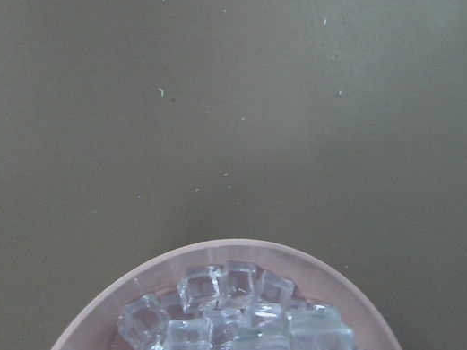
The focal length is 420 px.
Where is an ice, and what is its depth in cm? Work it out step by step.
Location: (199, 289)
Edges: (177, 289), (219, 289)
Apparent size = 219 - 177 = 42 px
Actual size ≈ 2.4 cm
Distance = focal length * actual size / apparent size = 420 * 2.4 / 42 = 24.0 cm
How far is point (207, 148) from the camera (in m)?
0.331
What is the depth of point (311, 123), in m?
0.357
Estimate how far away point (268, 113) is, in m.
0.351
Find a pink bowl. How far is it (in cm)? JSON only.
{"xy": [91, 340], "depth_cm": 21.5}
